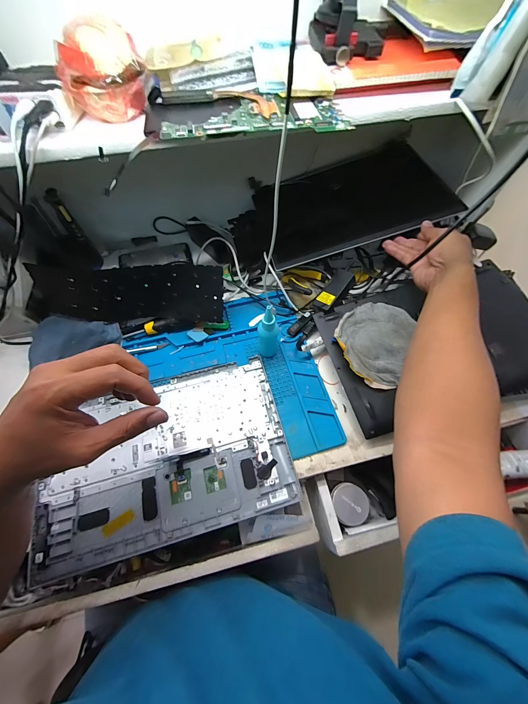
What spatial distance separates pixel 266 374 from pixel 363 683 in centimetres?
35.2

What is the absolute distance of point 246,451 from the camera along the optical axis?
1.343 feet

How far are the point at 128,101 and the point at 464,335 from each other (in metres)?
0.50

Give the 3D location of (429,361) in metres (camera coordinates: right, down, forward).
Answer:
(0.205, 0.012, 0.328)

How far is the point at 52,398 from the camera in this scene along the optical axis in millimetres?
200

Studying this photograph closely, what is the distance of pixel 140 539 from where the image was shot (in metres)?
0.36

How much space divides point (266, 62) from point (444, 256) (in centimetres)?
36.6

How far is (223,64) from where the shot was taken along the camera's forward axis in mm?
371

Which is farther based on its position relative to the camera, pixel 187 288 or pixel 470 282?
pixel 187 288

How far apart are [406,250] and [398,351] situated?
0.633ft

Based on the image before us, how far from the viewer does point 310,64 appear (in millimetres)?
357

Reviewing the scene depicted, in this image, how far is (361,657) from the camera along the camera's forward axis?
0.676 ft

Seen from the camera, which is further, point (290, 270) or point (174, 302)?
point (290, 270)

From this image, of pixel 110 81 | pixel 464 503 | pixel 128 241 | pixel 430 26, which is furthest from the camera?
pixel 128 241

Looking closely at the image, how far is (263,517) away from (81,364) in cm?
31.1

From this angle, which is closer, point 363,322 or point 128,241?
point 363,322

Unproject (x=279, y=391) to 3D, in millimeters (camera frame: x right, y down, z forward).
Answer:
(27, 69, 461)

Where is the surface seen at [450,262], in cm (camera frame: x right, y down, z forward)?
(26.9, -12.9, 38.2)

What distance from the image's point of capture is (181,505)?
14.89 inches

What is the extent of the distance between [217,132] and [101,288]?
0.995 feet

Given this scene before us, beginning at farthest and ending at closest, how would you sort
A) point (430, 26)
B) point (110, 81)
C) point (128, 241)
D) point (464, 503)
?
point (128, 241) > point (430, 26) > point (110, 81) > point (464, 503)

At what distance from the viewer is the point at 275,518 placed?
0.38 m

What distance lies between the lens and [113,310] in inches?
18.82
